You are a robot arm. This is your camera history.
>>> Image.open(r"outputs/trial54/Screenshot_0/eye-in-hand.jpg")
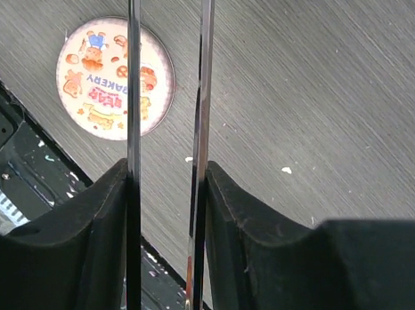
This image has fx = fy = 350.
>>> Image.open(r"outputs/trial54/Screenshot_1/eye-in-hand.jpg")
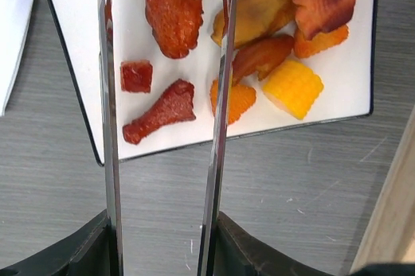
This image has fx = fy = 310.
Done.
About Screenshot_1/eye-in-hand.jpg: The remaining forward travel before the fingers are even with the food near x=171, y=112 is 9.9 cm.
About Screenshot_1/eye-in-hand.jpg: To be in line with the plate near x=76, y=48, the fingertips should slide 6.2 cm left.
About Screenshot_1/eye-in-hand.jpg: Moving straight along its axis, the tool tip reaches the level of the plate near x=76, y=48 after 13.0 cm.
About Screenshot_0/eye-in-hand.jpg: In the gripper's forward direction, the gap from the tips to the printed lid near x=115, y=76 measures 19.8 cm.
